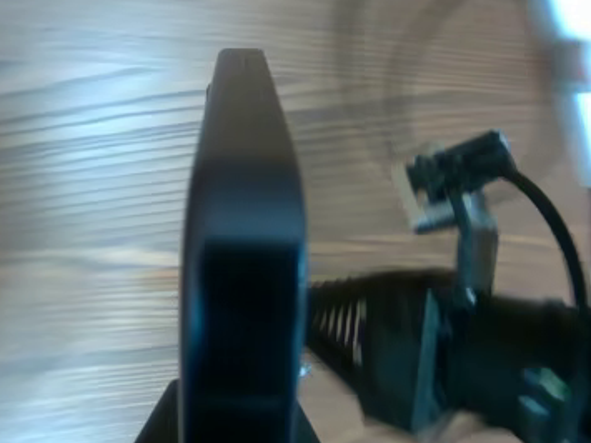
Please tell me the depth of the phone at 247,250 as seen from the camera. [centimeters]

Roughly 5.1 cm from the viewpoint.

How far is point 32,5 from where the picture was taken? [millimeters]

That's 305 mm.

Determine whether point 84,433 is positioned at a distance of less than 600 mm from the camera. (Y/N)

Y

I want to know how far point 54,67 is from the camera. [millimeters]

It's 315 mm away.

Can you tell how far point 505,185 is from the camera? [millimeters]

It's roughly 513 mm from the lens.

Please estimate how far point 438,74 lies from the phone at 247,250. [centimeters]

Straight line: 44.3 cm.

